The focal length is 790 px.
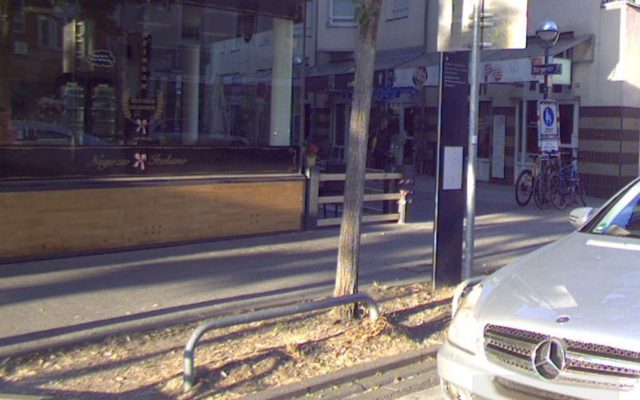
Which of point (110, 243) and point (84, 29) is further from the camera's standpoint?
point (84, 29)

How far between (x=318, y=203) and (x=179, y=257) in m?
4.07

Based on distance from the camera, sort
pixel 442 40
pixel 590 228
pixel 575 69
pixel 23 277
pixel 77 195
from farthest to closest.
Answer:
pixel 575 69 → pixel 77 195 → pixel 23 277 → pixel 442 40 → pixel 590 228

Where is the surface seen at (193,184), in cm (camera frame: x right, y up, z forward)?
(-145, 19, 964)

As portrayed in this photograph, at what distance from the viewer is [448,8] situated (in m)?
7.01

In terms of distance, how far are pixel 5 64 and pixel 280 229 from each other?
10.2 m

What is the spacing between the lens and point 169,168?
9.39m

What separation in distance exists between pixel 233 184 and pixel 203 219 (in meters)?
0.56

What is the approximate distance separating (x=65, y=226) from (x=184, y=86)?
6050 mm

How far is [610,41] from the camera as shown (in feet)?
54.7

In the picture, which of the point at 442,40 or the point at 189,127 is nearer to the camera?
the point at 442,40

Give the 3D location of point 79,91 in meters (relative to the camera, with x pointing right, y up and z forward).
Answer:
(-5.17, 2.31, 18.04)

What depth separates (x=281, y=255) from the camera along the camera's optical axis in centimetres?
903

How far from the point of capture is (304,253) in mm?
9153

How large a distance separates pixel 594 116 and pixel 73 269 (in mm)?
12731

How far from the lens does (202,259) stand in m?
8.65

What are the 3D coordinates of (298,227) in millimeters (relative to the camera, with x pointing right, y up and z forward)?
(-245, -335, 10645)

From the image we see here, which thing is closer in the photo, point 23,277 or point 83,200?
point 23,277

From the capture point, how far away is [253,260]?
8.72 meters

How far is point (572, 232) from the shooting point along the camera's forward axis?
185 inches

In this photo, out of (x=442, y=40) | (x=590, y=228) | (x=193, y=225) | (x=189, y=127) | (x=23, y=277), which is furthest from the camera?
(x=189, y=127)

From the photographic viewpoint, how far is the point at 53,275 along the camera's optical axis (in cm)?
778

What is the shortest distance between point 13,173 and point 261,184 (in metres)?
2.97
